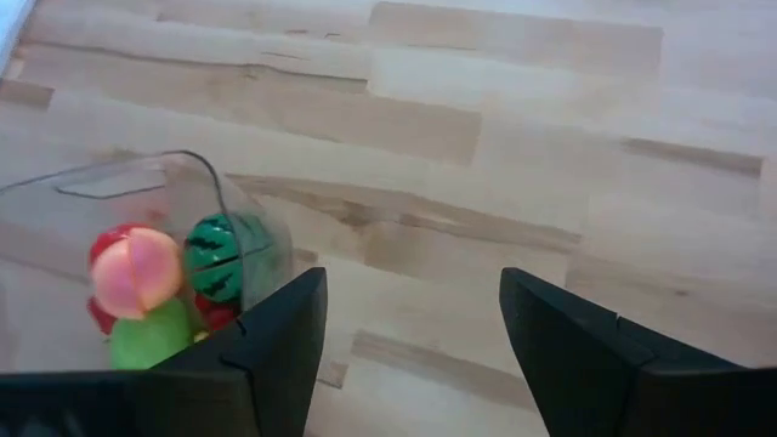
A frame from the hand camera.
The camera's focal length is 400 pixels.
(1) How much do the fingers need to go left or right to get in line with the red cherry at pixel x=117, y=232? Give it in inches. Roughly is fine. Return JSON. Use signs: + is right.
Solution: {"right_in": -7}
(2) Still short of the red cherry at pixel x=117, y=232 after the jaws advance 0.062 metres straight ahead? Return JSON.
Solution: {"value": true}
